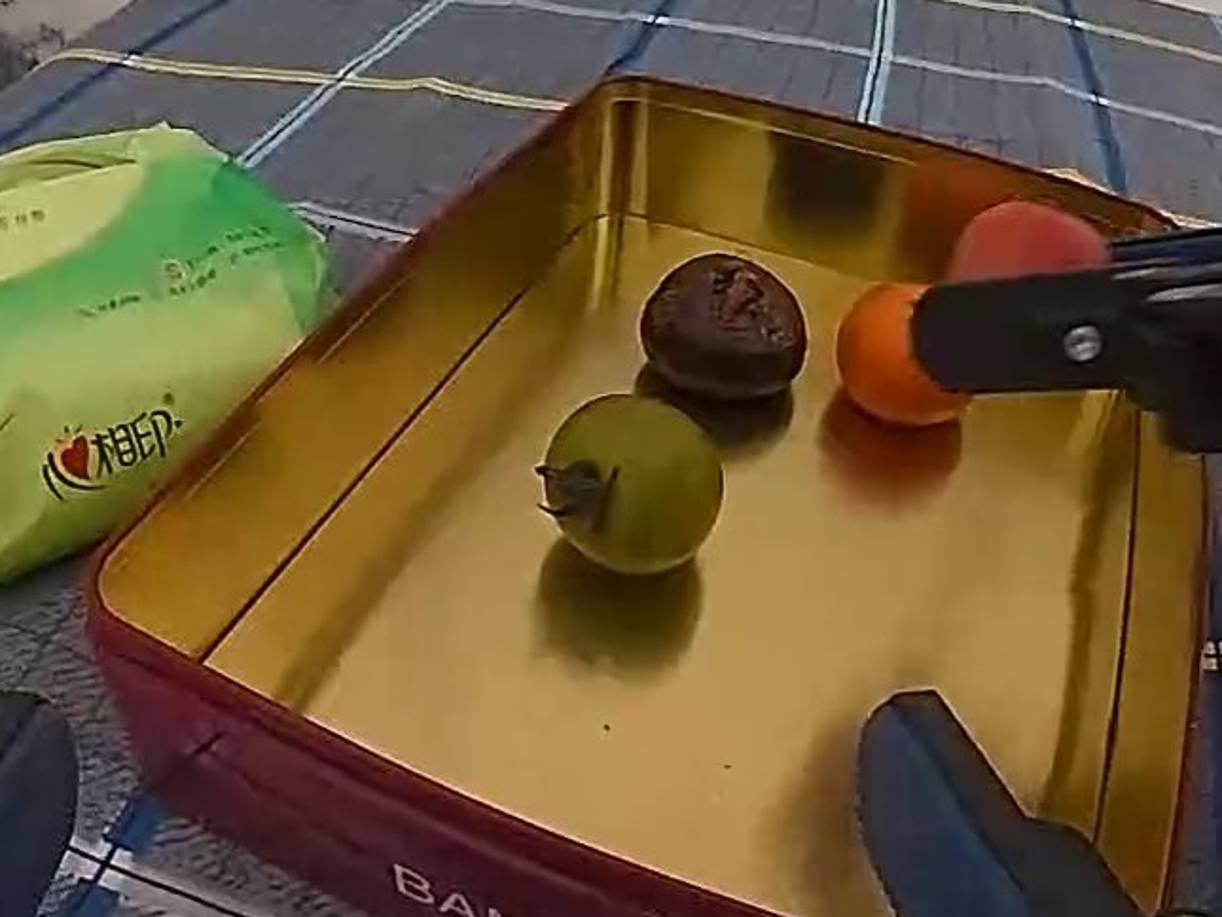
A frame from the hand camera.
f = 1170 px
Would the dark brown fruit at pixel [720, 324] make it through a 2 cm-wide passage? Reply YES or NO. -> NO
How far from the camera would you say the dark brown fruit at pixel [720, 324] is, in cm? Roughly is fine. -> 28 cm
